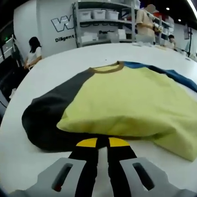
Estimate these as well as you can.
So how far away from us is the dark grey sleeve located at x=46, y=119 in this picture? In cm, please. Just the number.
13.5
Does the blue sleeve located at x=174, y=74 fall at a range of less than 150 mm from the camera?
No
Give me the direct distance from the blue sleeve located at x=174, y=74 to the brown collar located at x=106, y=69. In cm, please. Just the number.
27.3
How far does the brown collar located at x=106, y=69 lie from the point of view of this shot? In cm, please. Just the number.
29.4
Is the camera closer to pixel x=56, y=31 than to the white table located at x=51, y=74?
No
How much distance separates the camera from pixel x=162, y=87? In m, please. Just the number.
0.200
